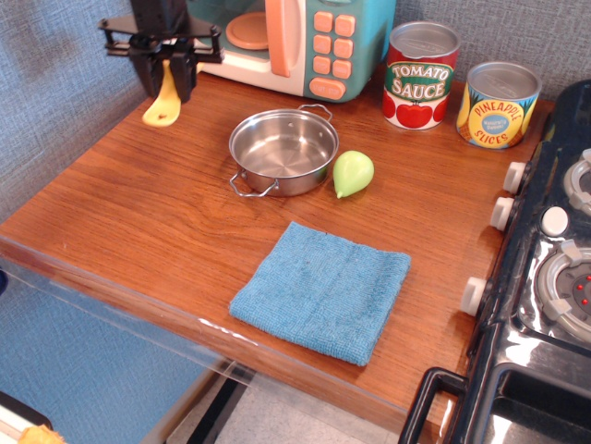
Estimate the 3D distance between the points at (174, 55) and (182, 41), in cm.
1.4
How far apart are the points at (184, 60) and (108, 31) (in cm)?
6.9
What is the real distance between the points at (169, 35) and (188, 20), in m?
0.025
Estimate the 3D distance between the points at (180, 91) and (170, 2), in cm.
7.6
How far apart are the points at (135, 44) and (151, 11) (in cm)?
4.2
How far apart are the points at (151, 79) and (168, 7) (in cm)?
7.0
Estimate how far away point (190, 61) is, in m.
0.468
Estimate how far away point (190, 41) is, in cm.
46.2
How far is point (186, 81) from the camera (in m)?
0.479
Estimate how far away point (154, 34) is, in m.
0.450
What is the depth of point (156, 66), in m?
0.492
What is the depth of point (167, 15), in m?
0.437
